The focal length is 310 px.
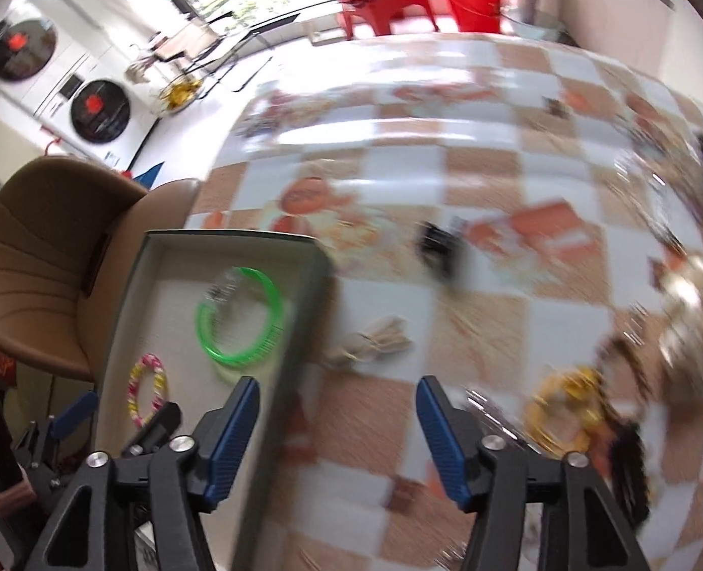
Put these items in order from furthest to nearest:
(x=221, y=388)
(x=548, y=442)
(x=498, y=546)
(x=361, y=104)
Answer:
1. (x=361, y=104)
2. (x=221, y=388)
3. (x=548, y=442)
4. (x=498, y=546)

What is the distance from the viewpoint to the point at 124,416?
240mm

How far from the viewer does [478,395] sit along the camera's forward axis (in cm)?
17.0

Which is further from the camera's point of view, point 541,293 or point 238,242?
point 238,242

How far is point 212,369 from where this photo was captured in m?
0.23

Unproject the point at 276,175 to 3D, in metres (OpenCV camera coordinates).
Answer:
(-0.071, -0.108, 0.284)

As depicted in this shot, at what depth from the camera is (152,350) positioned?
0.26m

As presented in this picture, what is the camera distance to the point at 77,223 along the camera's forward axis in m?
0.56

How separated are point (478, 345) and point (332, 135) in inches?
9.05

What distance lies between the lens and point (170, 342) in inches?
9.91

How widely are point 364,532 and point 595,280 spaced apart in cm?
23.3

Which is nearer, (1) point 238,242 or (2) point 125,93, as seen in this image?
(1) point 238,242

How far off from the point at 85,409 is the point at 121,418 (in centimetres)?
9.5

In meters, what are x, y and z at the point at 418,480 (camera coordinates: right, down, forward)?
(0.043, 0.120, 0.162)

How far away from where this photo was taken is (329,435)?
189mm

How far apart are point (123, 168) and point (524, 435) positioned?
7.742 feet

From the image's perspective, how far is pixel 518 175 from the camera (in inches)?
8.23

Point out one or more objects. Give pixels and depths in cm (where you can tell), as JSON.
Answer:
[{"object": "pink-and-yellow bead bracelet", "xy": [147, 389]}, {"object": "shallow grey-lined box", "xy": [304, 303], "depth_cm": 19.5}, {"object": "checked tablecloth", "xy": [470, 172], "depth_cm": 22.2}, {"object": "green bangle", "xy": [242, 315]}]
